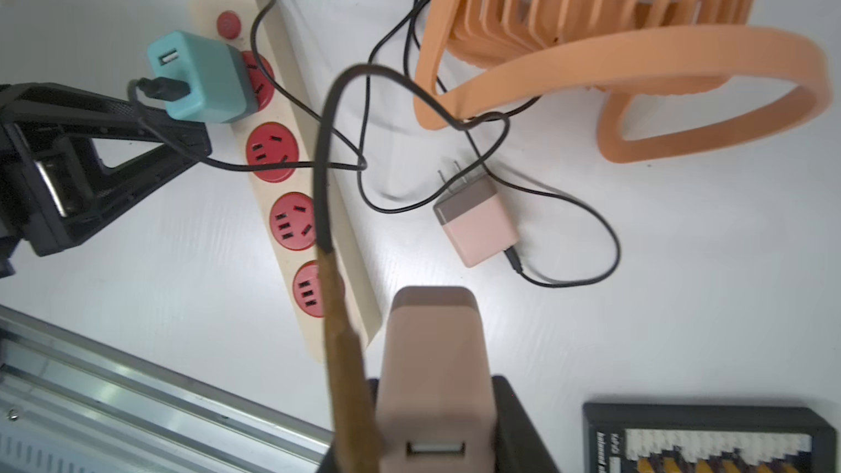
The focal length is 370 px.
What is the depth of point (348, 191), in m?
0.271
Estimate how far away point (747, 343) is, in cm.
24.4
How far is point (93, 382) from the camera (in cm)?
31.9
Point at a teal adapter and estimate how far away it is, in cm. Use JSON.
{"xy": [200, 61], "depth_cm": 19.8}
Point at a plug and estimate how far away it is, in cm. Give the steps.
Pixel: (471, 212)
Opposite edges: (458, 185), (493, 255)
Size in the image = √((493 - 458)² + (255 - 185)²) = 78 px
True size ≈ 4.7 cm
Depth = focal length · true size / size in the image = 370 · 4.7 / 78 = 22.3 cm
